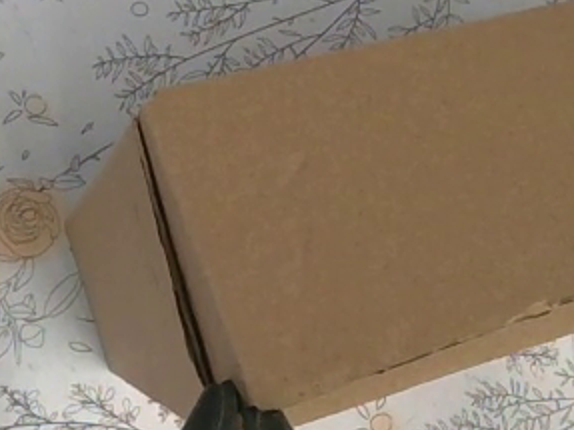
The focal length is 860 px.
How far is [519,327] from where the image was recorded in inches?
5.76

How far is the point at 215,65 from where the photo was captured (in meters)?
0.345

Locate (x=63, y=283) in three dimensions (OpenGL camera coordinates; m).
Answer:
(-0.084, -0.026, -0.320)

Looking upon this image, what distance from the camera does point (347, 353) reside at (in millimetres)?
135

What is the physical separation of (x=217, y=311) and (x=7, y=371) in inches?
7.92

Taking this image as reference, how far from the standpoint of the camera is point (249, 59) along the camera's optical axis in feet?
1.147

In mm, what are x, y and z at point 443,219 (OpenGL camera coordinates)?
(26, -1, -148)

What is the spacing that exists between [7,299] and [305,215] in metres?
0.201

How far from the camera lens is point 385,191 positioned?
15.0 centimetres

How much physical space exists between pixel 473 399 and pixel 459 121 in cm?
23.5

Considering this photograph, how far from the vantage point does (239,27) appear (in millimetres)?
349

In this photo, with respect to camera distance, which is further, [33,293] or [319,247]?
[33,293]

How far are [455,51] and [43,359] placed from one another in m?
0.209

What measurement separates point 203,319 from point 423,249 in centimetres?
3.9

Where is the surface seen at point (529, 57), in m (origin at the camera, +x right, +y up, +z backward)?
(0.046, 0.030, -0.169)

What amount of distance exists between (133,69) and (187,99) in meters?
0.189

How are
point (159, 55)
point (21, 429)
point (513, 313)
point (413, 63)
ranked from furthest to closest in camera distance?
1. point (159, 55)
2. point (21, 429)
3. point (413, 63)
4. point (513, 313)

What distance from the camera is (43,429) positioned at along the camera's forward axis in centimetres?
31.2

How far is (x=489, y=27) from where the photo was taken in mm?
172

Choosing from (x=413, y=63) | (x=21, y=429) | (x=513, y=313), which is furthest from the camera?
(x=21, y=429)

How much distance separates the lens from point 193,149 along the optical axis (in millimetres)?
149

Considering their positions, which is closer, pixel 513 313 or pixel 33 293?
pixel 513 313

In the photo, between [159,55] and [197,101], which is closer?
[197,101]
